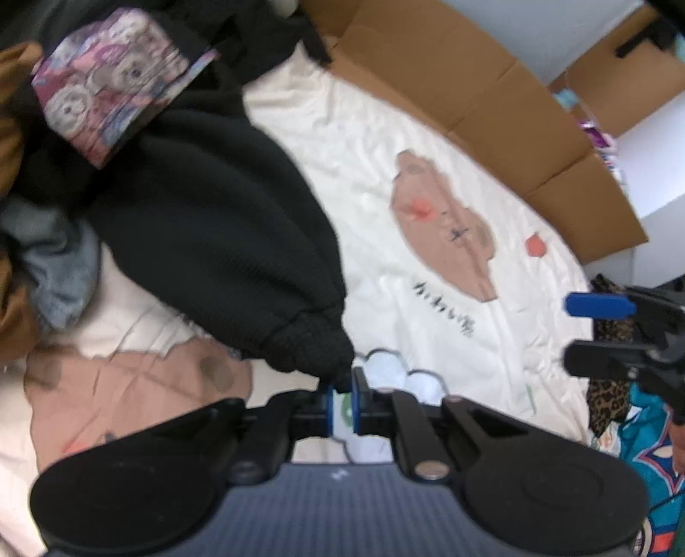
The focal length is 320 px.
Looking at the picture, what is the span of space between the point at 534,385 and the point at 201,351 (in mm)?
435

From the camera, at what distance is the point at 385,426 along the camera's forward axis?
0.314ft

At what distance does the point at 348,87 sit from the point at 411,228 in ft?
0.860

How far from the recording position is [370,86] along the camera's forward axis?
47.9 centimetres

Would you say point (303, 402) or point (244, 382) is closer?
point (303, 402)

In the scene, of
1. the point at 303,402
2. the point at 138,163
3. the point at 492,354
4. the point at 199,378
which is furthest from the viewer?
the point at 492,354

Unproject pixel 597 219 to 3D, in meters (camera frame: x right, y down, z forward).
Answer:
(0.518, -0.164, 0.473)

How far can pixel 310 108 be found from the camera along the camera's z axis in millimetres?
363

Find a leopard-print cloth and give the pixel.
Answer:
(607, 398)

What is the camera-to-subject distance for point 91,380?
0.190 metres

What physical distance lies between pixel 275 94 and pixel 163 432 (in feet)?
1.323

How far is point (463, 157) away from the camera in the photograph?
1.599ft

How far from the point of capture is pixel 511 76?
1.278ft

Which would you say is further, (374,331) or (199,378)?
(374,331)

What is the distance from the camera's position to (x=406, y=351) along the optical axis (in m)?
0.317

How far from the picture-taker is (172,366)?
0.743ft

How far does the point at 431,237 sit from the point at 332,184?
14.0 centimetres

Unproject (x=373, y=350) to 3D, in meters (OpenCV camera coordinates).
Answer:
(0.030, 0.048, 0.300)

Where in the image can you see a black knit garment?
(213, 239)
